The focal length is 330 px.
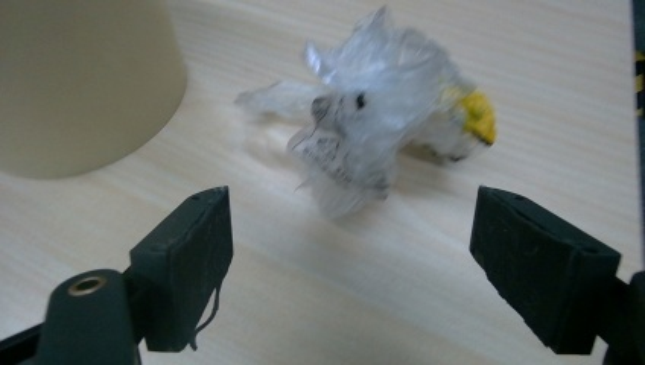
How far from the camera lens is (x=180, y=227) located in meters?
0.07

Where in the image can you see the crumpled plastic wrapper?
[381, 130]

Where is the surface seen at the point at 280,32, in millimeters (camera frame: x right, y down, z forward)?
(-32, -114, 252)

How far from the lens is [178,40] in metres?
0.25

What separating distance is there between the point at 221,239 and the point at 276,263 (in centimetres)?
8.0

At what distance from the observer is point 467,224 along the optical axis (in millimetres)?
177

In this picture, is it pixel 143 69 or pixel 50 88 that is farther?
pixel 143 69

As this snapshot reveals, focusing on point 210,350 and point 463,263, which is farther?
point 463,263

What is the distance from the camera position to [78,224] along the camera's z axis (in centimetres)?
17.2

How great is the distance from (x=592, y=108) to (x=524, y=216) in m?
0.20

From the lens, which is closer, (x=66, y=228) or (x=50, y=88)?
(x=50, y=88)

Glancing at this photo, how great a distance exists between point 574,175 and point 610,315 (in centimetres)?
16.3

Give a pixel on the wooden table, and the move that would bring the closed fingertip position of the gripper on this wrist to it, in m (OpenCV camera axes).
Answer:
[320, 303], offset (-0.010, 0.051, 0.043)

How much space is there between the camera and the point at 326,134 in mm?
127

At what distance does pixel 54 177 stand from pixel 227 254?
0.506 ft

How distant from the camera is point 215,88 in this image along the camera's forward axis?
0.22m

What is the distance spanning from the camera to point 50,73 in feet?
0.46

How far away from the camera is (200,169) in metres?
0.19

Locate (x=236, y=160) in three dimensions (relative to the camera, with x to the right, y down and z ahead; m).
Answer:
(-0.050, -0.013, 0.194)
